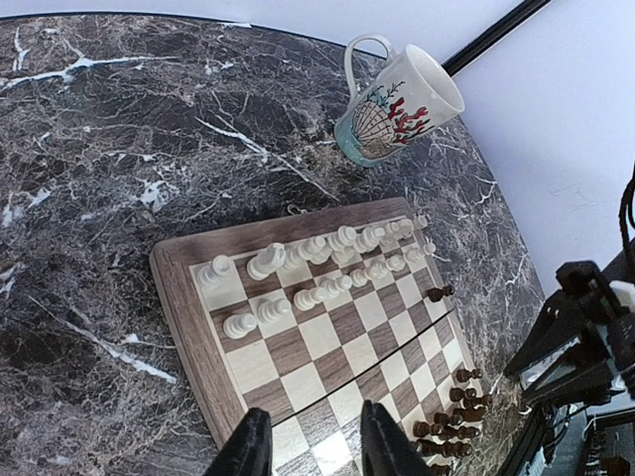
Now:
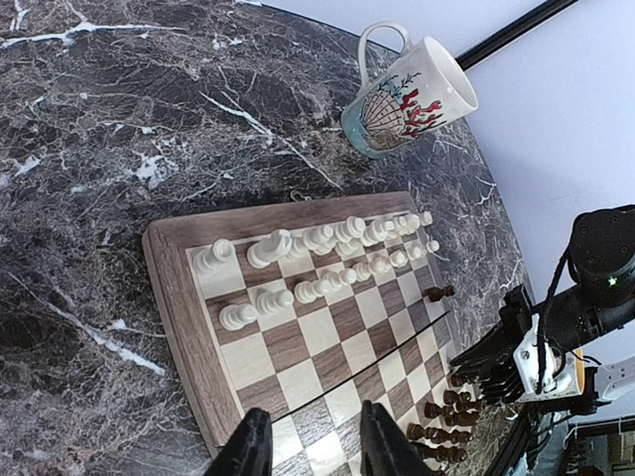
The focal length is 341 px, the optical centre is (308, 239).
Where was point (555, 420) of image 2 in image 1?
[571, 412]
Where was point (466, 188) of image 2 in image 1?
[466, 189]
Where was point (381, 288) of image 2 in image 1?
[380, 292]
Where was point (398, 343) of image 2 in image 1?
[399, 344]
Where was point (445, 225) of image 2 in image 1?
[445, 227]
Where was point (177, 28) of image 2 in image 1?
[170, 57]
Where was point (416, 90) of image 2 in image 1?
[401, 99]
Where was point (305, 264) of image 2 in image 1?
[303, 273]
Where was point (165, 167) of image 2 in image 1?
[166, 191]
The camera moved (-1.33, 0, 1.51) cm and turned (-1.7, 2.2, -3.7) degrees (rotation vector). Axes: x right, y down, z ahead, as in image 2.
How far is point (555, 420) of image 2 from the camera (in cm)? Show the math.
Same point in image 1: (571, 412)
Lens distortion: too large to triangulate
Depth ≈ 51.4 cm
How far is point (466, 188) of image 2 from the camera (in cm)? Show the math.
Same point in image 1: (466, 189)
Lens distortion: too large to triangulate
Depth ≈ 55.7 cm
